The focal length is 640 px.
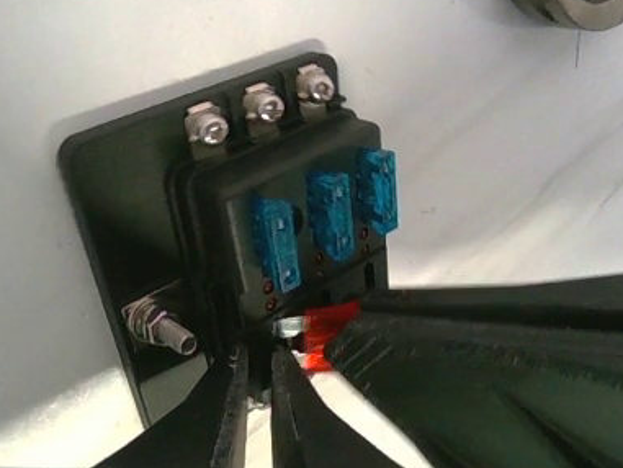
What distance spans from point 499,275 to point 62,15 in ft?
0.612

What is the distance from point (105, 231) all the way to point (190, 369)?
0.042 m

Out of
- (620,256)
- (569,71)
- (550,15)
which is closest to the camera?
(550,15)

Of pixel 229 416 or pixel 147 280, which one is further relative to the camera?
pixel 147 280

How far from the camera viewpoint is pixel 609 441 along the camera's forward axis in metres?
0.123

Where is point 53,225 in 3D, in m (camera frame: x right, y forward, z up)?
(-0.051, 0.122, 0.002)

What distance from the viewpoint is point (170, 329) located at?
0.135 meters

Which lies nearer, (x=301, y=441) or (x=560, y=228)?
(x=301, y=441)

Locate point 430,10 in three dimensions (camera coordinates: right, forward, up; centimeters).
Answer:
(3.2, 17.9, 5.9)

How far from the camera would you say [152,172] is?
0.129m

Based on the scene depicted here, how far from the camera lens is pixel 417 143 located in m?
0.192

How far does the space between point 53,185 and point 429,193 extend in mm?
119

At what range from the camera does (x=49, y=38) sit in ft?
0.369

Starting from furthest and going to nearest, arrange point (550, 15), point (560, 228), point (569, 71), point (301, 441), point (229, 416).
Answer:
point (560, 228) > point (569, 71) > point (550, 15) > point (229, 416) > point (301, 441)

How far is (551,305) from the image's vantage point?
0.141 metres

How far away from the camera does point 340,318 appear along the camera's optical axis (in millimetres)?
149

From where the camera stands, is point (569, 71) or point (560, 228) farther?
point (560, 228)

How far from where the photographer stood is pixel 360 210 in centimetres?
15.0

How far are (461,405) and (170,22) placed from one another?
0.319 feet

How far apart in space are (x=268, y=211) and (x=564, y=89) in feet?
0.513

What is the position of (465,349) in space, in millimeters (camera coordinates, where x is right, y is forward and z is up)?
(31, 129, -23)

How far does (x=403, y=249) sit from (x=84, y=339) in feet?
0.344

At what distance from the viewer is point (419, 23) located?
0.177 m
